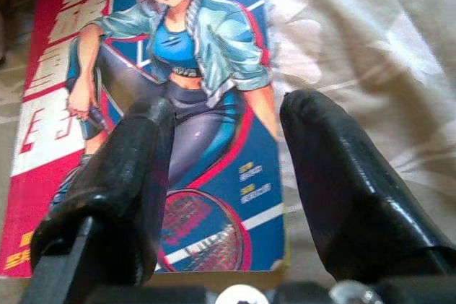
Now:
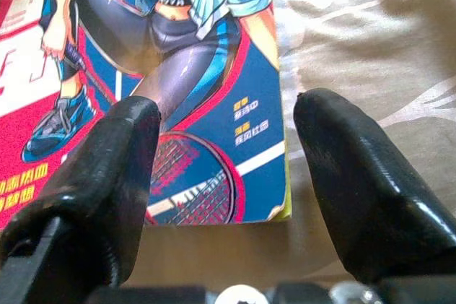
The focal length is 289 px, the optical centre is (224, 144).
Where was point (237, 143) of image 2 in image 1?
[243, 201]
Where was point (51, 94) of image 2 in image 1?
[76, 151]
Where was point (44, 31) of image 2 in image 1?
[69, 93]
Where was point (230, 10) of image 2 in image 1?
[236, 84]
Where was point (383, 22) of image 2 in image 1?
[361, 99]
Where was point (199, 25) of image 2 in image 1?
[209, 95]
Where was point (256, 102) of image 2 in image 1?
[259, 167]
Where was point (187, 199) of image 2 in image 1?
[201, 249]
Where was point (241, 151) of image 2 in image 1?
[247, 208]
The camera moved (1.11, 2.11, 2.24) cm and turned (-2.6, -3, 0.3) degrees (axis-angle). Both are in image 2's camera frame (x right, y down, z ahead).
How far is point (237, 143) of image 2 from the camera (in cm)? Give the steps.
Match in image 1: (243, 201)
Lens distortion: small
Without the rotation = (243, 201) rotated by (2.6, 3, -0.3) degrees = (258, 188)
Disparity in y = 188 - 143 = 45 px
Pixels from centre = 188 - 144 = 44 px
Depth = (focal length * move down - pixels from centre * move ahead) / disparity = (289 * 2.11 - 44 * 2.24) / 45 = (609.79 - 98.56) / 45 = 511.23 / 45 = 11.4 cm
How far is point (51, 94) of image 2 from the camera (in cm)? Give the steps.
Match in image 1: (76, 151)
Lens distortion: small
Without the rotation = (76, 151) rotated by (2.6, 3, -0.3) degrees = (95, 139)
Disparity in y = 139 - 94 = 45 px
Pixels from centre = 139 - 144 = -5 px
Depth = (focal length * move down - pixels from centre * move ahead) / disparity = (289 * 2.11 - (-5) * 2.24) / 45 = (609.79 - (-11.2)) / 45 = 620.99 / 45 = 13.8 cm
